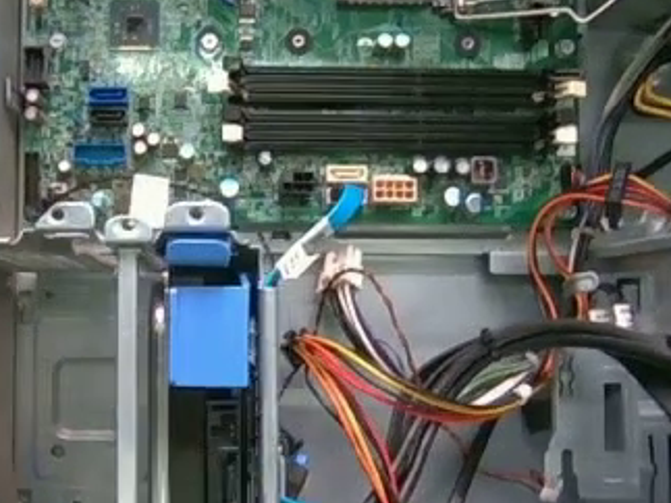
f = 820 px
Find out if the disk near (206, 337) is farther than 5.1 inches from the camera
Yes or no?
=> yes
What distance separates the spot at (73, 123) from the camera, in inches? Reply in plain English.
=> The camera's distance to the spot at (73, 123) comes out to 13.8 inches.
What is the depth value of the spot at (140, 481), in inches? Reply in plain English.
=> Along the camera's viewing axis, the spot at (140, 481) is 8.5 inches out.
